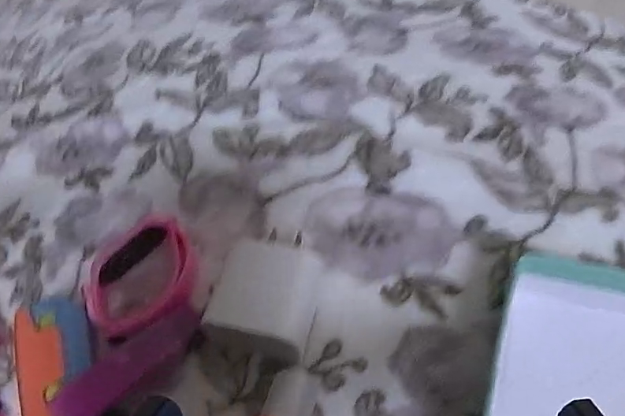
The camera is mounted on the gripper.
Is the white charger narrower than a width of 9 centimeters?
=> Yes
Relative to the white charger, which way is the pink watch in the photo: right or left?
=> Left
